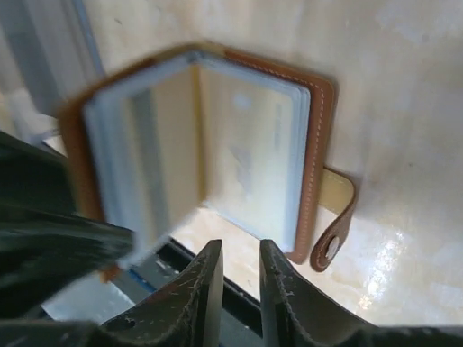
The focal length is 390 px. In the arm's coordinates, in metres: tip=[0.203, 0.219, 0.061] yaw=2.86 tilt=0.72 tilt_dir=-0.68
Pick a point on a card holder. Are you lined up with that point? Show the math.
Card holder: pixel (329, 191)
Going straight down, the gripper lands at: (313, 185)
Offset right in the image ≈ 0.008 m
Offset up in the image ≈ -0.001 m
Image right, in the arm's axes = (cos(yaw), sin(yaw)) = (cos(2.86), sin(2.86)) = (-0.961, 0.278)
Image up, in the arm's axes = (-sin(yaw), cos(yaw)) = (-0.278, -0.961)
Move = offset right · image right + offset up · image up = 0.008 · (-0.961, 0.278) + (-0.001) · (-0.278, -0.961) = (-0.007, 0.003) m
Target = tip + move = (0.203, 0.219) + (-0.007, 0.003) = (0.196, 0.222) m
Distance to move = √((-0.007)² + 0.003²) = 0.008 m
Lined up (within 0.02 m)? 0.008 < 0.02, so yes
